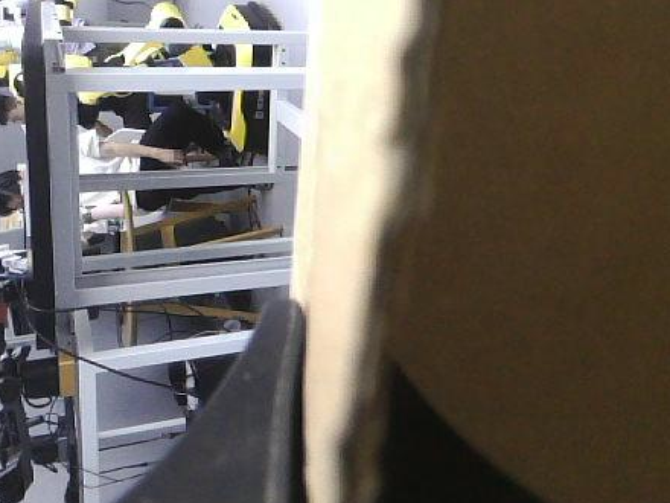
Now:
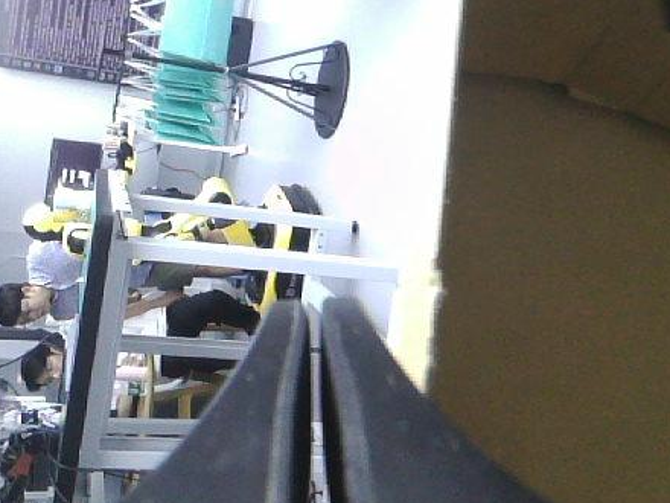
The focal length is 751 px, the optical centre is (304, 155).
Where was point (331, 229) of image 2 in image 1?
[293, 43]
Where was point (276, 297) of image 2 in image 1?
[244, 120]
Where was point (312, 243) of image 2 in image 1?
[275, 59]
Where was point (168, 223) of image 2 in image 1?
[120, 56]
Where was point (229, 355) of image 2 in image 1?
[208, 183]
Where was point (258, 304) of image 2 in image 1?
[227, 130]
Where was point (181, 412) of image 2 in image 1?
[166, 242]
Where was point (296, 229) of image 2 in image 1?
[256, 47]
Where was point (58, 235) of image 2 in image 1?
[4, 81]
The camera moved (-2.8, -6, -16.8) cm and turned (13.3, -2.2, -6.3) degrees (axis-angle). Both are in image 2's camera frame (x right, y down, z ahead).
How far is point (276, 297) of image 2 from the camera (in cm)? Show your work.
In image 1: (244, 120)
Lens distortion: small
Corrected for the turn = (244, 120) rotated by (-13.3, 2.2, 6.3) degrees = (267, 291)
Disparity in x = 267 - 276 = -9 px, too small to triangulate
Estimated depth ≈ 364.5 cm
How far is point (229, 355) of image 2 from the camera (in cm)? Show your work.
In image 1: (208, 183)
Lens distortion: small
Corrected for the turn = (208, 183) rotated by (-13.3, 2.2, 6.3) degrees = (222, 352)
Disparity in x = 222 - 229 = -7 px, too small to triangulate
Estimated depth ≈ 325.6 cm
